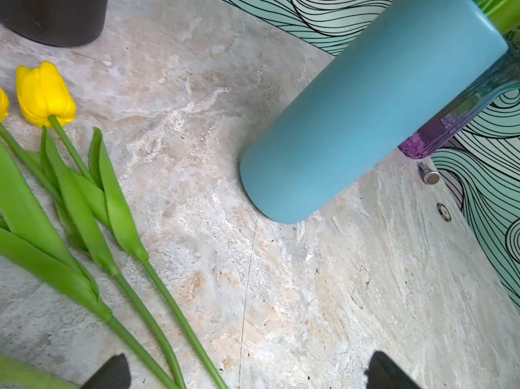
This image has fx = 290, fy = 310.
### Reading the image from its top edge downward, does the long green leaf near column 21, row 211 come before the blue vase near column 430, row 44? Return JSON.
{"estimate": "no"}

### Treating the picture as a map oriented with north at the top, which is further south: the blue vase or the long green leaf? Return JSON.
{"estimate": "the long green leaf"}

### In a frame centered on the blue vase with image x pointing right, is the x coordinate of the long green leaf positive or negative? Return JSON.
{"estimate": "negative"}

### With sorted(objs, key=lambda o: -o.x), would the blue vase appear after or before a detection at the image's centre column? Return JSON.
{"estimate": "before"}

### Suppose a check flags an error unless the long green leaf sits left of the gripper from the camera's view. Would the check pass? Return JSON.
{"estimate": "yes"}

